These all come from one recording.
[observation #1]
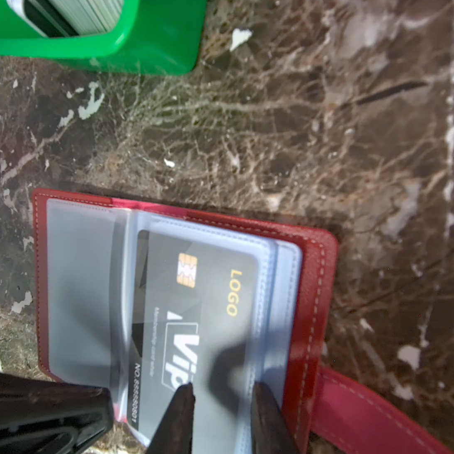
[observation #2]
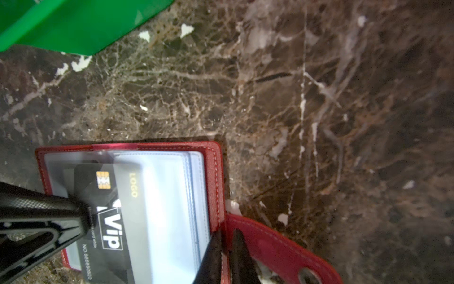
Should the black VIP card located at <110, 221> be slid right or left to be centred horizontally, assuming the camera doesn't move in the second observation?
right
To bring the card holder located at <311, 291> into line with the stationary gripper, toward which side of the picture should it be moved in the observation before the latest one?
left
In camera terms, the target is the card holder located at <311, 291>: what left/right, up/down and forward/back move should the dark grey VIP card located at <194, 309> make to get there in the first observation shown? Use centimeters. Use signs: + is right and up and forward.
3.8, 0.9, -1.4
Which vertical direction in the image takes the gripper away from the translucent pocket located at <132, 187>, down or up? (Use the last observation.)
down
